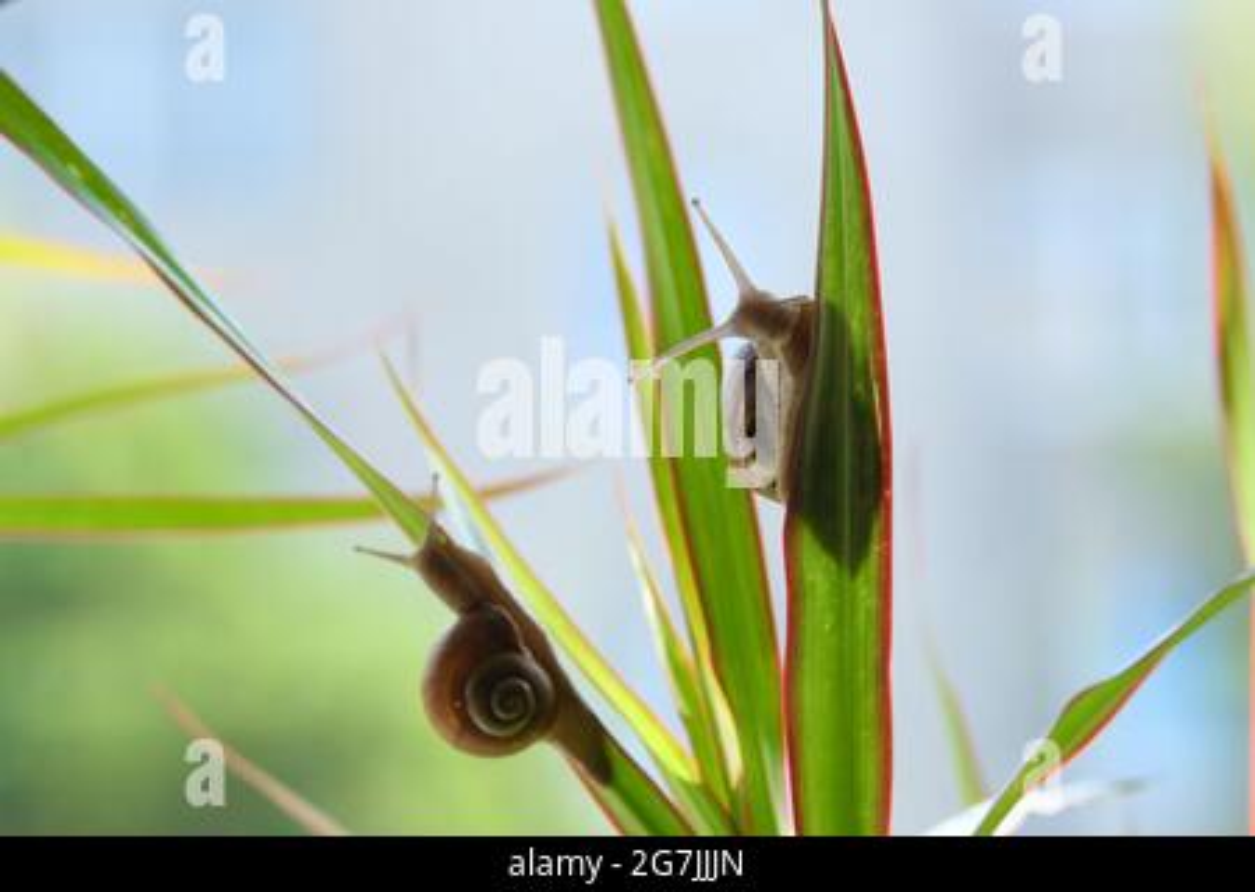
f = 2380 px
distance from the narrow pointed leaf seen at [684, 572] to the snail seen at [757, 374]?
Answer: 0.8 inches
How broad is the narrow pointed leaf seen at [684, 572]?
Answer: 0.2 inches
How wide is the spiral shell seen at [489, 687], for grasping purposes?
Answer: 0.6 inches
